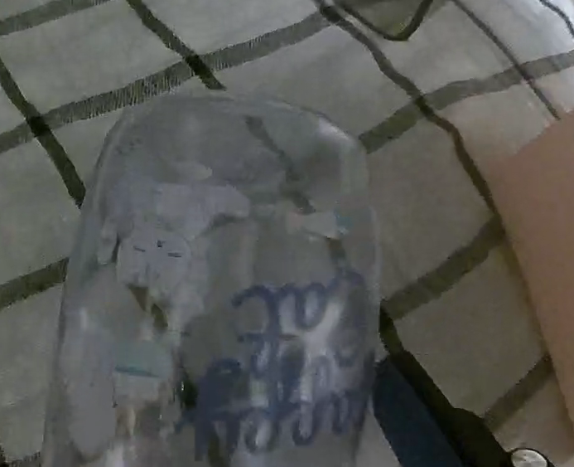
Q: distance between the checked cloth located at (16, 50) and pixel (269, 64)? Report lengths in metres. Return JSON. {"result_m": 0.096}
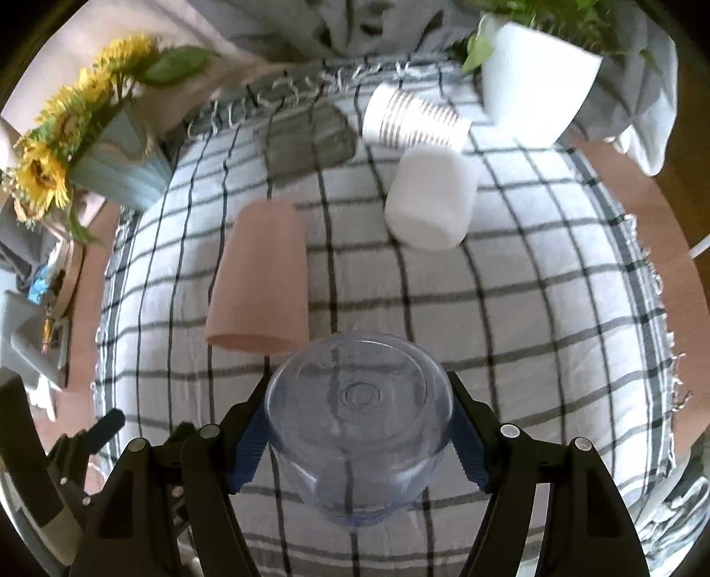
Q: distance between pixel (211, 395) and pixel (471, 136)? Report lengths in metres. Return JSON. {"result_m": 0.387}
